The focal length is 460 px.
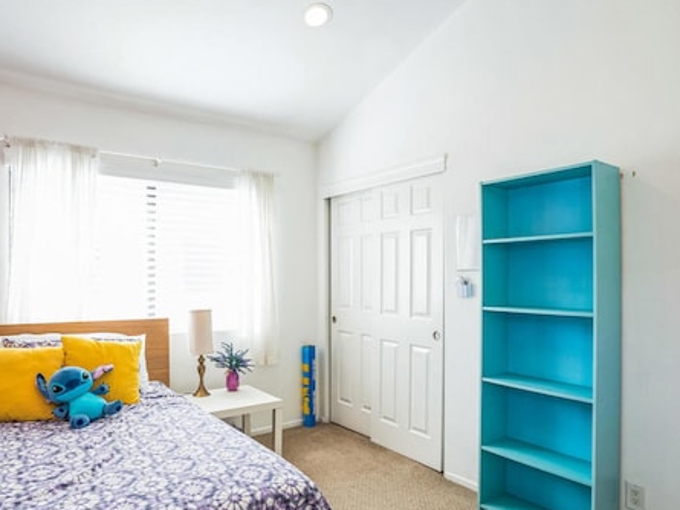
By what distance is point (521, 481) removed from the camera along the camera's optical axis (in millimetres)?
2569

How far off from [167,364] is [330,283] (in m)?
1.53

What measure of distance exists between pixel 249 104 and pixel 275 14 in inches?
33.5

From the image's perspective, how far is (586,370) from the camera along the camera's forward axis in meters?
2.34

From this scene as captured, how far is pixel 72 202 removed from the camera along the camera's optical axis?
114 inches

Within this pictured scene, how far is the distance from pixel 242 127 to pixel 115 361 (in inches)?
82.3

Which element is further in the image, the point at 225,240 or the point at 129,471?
the point at 225,240

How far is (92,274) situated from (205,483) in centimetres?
202

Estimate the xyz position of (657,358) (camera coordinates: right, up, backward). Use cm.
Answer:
(143, -47, -212)

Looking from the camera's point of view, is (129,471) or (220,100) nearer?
(129,471)

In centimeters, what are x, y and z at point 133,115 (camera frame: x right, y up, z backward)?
(-145, 98, -326)

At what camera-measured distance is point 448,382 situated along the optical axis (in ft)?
9.84

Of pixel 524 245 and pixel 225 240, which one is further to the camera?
pixel 225 240

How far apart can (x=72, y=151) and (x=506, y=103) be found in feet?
8.74

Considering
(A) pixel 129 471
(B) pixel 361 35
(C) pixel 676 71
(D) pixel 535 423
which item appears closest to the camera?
(A) pixel 129 471

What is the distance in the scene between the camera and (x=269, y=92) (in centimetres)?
337

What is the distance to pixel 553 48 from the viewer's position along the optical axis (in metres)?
2.54

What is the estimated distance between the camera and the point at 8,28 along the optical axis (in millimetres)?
2441

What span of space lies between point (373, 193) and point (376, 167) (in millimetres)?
200

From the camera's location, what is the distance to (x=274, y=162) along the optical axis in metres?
3.91

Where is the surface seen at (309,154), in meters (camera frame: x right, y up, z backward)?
(-0.28, 0.87, -4.13)

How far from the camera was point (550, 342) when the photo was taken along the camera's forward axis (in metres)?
2.50

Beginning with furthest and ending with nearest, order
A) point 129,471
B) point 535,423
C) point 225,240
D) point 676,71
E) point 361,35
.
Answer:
1. point 225,240
2. point 361,35
3. point 535,423
4. point 676,71
5. point 129,471
